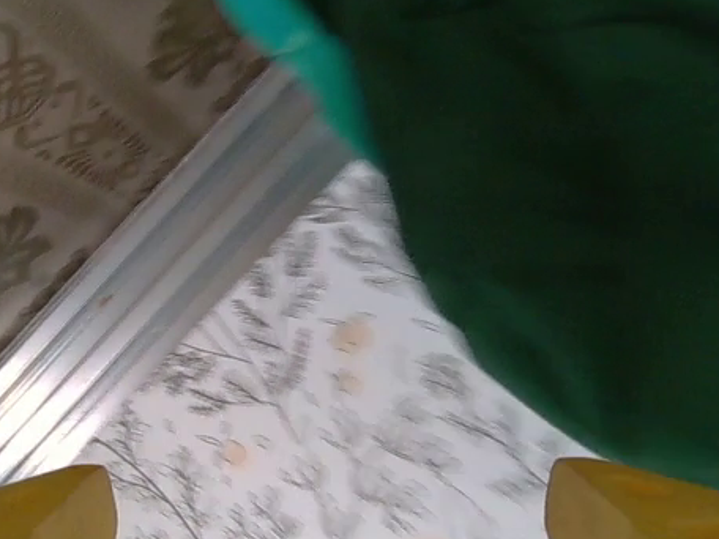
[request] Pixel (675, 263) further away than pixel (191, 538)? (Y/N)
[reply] N.
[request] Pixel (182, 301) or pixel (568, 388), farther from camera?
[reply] pixel (182, 301)
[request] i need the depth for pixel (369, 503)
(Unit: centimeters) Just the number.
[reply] 24.6
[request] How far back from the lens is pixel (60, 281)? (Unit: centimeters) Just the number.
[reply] 30.0
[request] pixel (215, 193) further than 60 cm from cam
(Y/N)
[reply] N.
